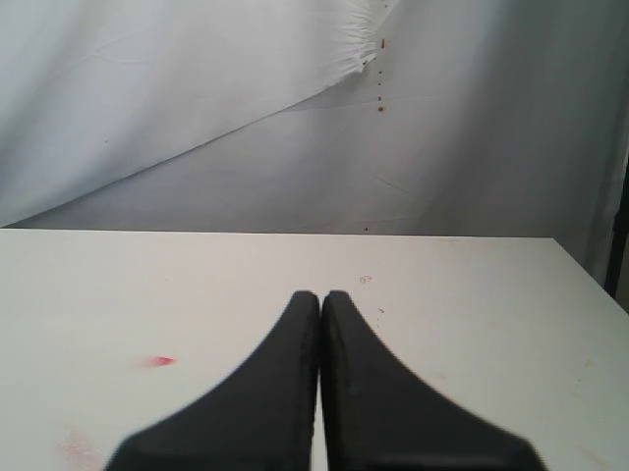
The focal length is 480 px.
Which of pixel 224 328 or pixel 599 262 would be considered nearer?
pixel 224 328

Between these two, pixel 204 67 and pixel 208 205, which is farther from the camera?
pixel 208 205

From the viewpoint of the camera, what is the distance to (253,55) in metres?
0.888

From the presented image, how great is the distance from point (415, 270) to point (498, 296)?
0.104 m

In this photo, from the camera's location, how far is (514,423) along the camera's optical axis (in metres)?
0.390

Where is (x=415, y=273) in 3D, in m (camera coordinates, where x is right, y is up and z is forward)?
(0.129, -0.072, 0.612)

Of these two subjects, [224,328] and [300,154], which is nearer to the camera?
[224,328]

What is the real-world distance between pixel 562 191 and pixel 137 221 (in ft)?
2.834

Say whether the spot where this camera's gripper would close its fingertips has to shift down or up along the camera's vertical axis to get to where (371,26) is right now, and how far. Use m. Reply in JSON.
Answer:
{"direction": "up", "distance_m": 0.361}

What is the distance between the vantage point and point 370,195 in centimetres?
98.3

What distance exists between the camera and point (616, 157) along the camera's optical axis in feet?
3.071

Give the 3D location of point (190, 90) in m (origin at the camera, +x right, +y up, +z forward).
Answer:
(-0.231, 0.235, 0.912)

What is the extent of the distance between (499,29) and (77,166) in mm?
837

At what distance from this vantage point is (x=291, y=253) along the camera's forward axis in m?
0.662

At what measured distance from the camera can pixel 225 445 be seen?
54mm

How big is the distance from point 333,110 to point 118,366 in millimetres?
626

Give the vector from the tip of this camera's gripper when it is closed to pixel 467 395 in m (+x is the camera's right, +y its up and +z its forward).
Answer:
(0.130, -0.120, 0.297)

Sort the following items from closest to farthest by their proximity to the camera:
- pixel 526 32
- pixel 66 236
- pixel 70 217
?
pixel 66 236, pixel 526 32, pixel 70 217

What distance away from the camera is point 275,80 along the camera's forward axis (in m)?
0.902

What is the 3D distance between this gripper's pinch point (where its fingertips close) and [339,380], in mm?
45

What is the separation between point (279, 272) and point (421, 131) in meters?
0.472

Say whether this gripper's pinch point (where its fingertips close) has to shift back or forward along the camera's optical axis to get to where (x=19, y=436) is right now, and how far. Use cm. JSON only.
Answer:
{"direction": "forward", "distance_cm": 25.3}

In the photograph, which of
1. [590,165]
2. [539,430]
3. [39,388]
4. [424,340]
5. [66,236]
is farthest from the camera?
[590,165]

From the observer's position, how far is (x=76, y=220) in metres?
1.016

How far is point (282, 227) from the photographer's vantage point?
39.78 inches

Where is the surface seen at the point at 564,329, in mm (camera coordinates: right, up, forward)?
(261, -118, 508)

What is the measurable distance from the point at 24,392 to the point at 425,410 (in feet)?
1.493
